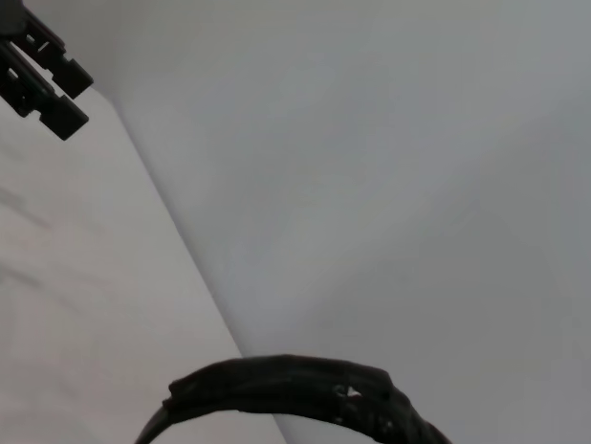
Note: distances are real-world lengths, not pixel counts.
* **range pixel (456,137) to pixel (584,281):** 6 inches
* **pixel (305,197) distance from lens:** 22 inches
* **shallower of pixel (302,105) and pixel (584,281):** pixel (584,281)
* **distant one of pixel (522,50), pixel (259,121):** pixel (259,121)
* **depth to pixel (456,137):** 19 inches
